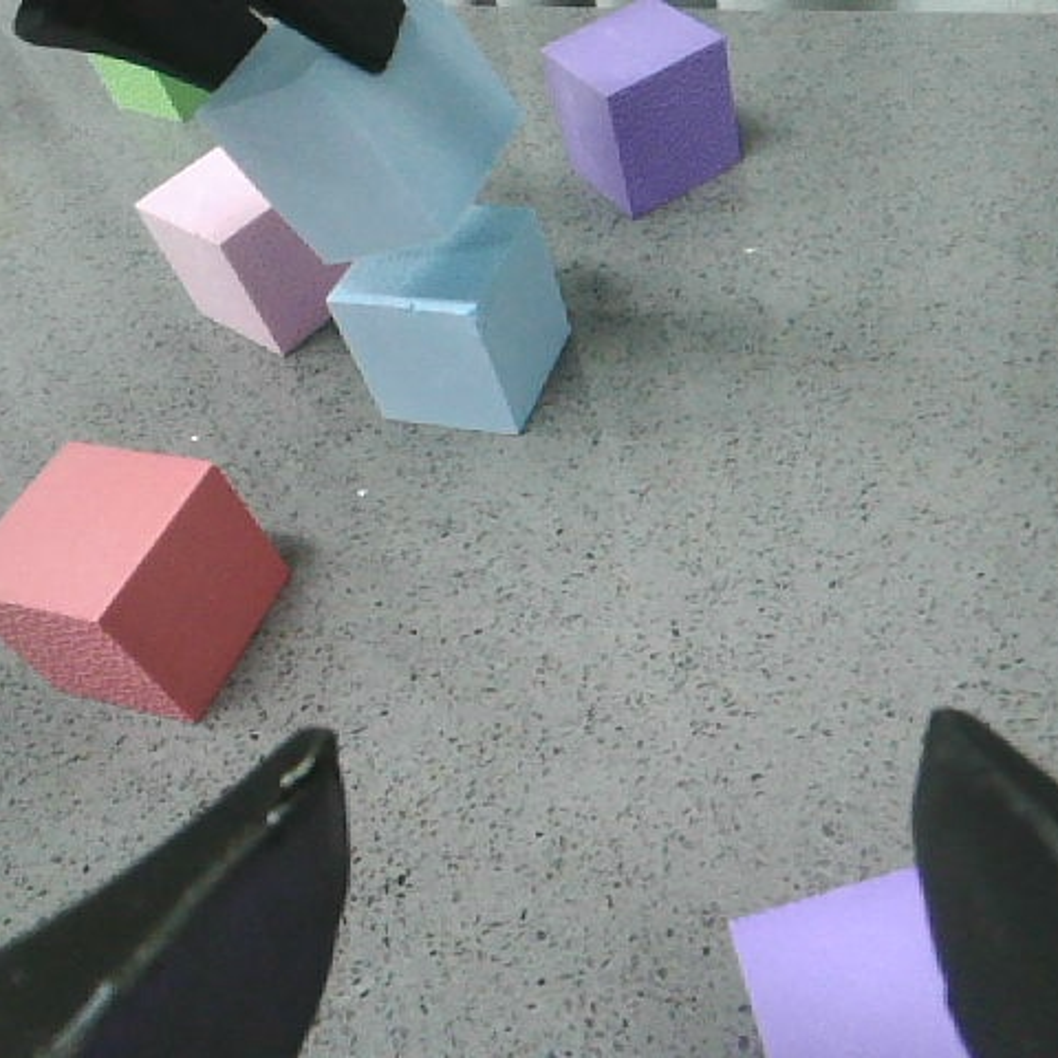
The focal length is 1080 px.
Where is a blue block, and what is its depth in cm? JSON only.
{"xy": [452, 329], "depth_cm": 37.4}
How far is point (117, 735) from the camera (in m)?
0.356
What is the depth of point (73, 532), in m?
0.334
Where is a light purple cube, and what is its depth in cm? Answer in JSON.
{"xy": [640, 78], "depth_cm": 44.8}
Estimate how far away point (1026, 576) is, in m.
0.333
